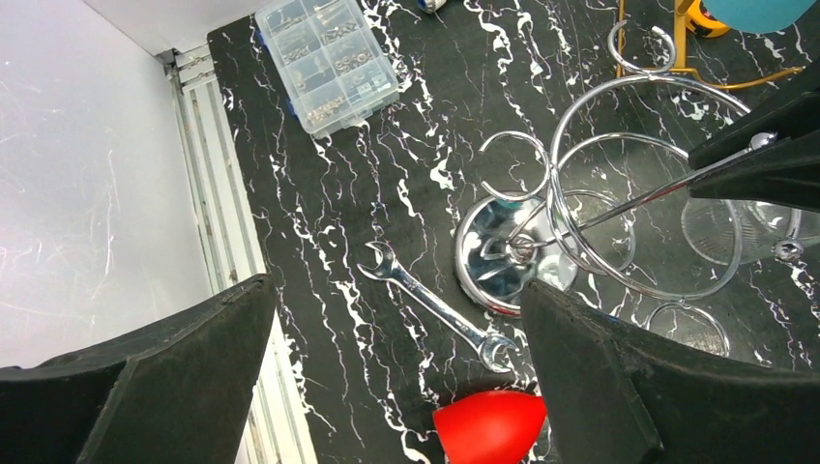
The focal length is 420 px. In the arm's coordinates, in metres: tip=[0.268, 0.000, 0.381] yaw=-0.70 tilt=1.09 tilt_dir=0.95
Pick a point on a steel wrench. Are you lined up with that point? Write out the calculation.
Steel wrench: pixel (388, 271)
Going straight down, the gripper lands at: (441, 313)
Gap right in the image ≈ -0.065 m
Gap up in the image ≈ 0.052 m
Image right, in the arm's axes = (cos(yaw), sin(yaw)) = (cos(-0.70), sin(-0.70)) = (0.765, -0.644)
Image up, in the arm's axes = (-sin(yaw), cos(yaw)) = (0.644, 0.765)
Move = gap right * image right + gap up * image up = -0.065 * (0.765, -0.644) + 0.052 * (0.644, 0.765) = (-0.016, 0.082) m
New position = tip + move = (0.268, 0.000) + (-0.016, 0.082) = (0.252, 0.082) m
Distance to move = sqrt((-0.016)^2 + 0.082^2) = 0.084 m
Lined up (within 0.02 m)? 0.084 >= 0.02, so no
